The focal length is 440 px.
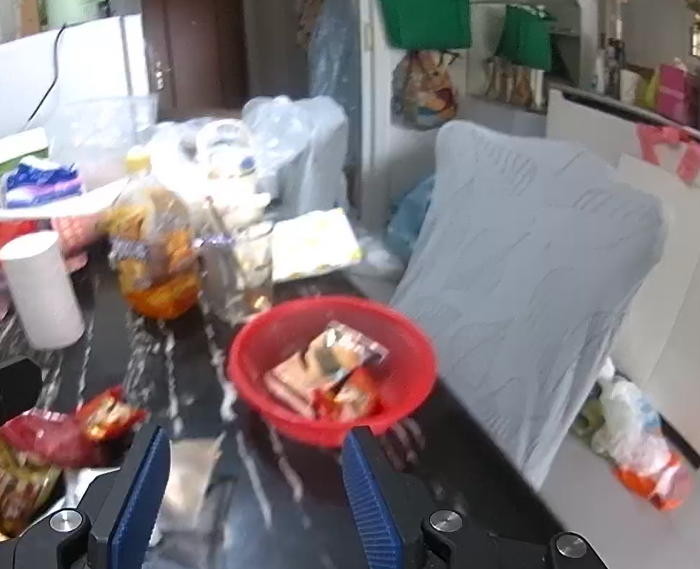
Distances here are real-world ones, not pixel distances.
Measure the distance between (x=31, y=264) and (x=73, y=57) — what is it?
802 mm

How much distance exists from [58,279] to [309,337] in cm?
29.1

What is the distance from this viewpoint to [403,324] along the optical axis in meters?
0.42

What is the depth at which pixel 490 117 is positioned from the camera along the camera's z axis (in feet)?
6.68

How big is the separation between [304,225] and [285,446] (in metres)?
0.34

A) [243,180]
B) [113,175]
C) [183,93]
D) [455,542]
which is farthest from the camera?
[183,93]

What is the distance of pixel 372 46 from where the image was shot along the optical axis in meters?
1.86

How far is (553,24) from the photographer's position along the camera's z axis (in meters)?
2.07

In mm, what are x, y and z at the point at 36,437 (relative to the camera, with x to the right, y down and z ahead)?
(-237, 117, 260)

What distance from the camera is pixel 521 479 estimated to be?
1.092 feet

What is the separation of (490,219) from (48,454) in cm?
66.1

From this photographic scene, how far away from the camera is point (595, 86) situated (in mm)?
1384

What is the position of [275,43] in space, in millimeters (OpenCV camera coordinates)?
(-510, -1978, 3179)

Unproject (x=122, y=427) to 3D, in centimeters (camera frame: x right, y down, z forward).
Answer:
(-19.2, 12.3, 32.6)

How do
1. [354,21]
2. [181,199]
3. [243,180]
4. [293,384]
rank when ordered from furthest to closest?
[354,21] > [243,180] > [181,199] > [293,384]

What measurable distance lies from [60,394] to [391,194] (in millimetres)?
2027

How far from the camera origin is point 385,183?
2221 mm

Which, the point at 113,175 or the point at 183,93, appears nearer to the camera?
the point at 113,175

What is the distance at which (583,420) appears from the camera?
1.31 meters

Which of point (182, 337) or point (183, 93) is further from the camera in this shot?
point (183, 93)

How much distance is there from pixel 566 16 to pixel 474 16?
0.58m

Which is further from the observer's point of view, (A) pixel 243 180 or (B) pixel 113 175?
(B) pixel 113 175

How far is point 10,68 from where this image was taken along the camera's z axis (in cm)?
76.5
